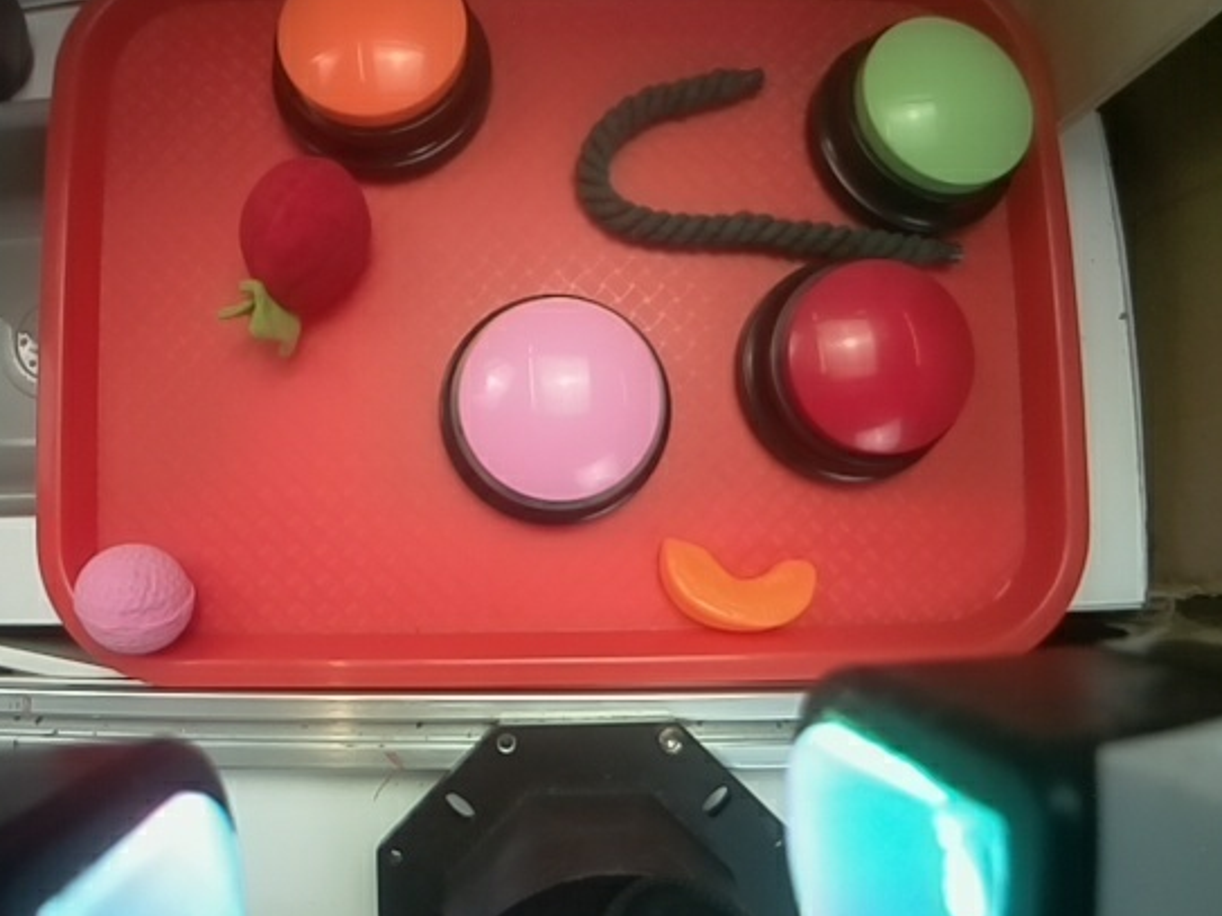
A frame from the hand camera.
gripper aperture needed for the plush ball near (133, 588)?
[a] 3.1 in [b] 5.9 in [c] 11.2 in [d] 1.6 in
d
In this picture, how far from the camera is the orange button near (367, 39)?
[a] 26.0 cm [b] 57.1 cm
a
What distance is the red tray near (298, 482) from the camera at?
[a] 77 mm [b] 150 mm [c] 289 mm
c
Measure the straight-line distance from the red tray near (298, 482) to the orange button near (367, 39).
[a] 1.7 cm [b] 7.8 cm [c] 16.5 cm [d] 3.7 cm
c
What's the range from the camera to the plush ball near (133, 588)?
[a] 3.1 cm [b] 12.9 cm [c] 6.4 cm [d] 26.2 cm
d
